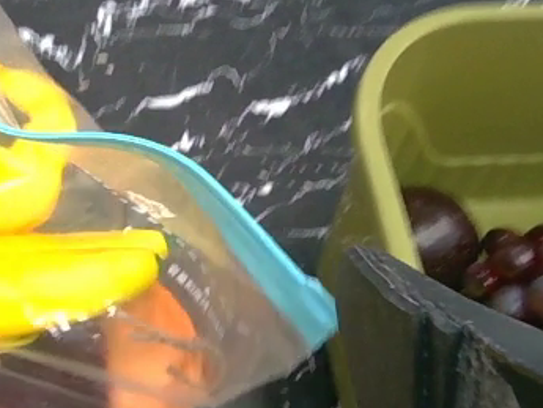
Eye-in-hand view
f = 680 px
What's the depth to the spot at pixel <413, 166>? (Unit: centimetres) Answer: approx. 38.0 cm
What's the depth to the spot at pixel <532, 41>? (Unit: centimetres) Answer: approx. 33.0 cm
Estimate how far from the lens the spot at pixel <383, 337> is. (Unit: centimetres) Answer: approx. 12.3 cm
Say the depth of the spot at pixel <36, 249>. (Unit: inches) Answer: approx. 8.8 in
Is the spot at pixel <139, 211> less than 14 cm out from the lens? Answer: no
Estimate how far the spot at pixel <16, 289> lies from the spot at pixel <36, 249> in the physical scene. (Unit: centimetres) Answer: approx. 1.5 cm
